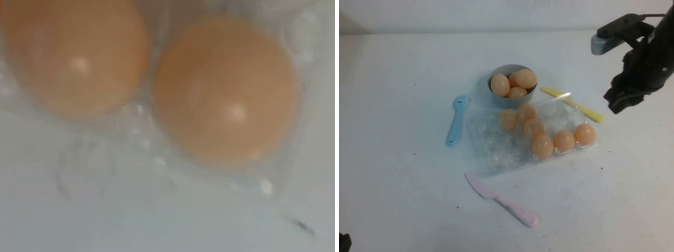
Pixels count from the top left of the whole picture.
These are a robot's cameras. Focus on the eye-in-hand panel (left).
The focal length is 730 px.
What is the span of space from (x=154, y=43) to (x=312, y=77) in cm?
5.8

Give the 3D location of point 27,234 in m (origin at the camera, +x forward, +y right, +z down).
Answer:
(0.268, -0.052, 0.040)

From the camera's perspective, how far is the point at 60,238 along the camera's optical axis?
269 mm

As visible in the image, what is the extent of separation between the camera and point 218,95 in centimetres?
21.3

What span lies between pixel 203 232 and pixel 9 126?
81mm

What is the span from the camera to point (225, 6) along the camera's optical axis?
0.263 metres

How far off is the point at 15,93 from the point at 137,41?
6.1 cm

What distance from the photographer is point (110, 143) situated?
0.879 feet

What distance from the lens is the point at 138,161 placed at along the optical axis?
269 mm

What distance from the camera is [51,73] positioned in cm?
21.7

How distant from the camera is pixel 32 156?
26.7cm

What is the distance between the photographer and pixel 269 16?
0.265m

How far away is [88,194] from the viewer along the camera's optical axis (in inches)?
10.57

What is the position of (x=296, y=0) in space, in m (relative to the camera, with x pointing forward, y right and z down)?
(0.266, 0.045, -0.043)

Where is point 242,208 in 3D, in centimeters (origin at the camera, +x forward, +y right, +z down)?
(27.1, 2.8, 3.0)

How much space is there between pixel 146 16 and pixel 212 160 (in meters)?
0.064

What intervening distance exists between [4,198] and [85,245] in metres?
0.035

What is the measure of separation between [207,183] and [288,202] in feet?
0.099
